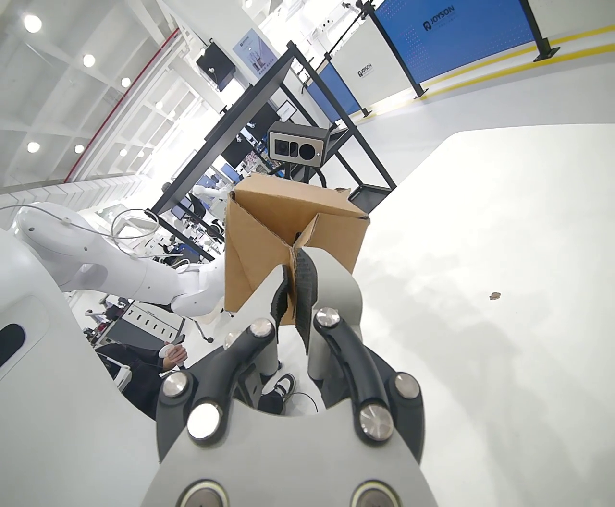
I need to know: is point <400, 382> nearer the camera than point <396, 162> is? Answer in JSON. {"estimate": true}
Report the depth value at the small brown scrap. Report lengths in meters. Answer in JSON. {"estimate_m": 0.304}
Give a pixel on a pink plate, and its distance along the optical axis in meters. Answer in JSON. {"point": null, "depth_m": null}
What's the range from the camera to point <291, 349> in meters? Answer in JSON. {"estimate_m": 1.457}
How far is the carton at <269, 240> from where the picture was taken in meters? Answer in JSON. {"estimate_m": 0.145}
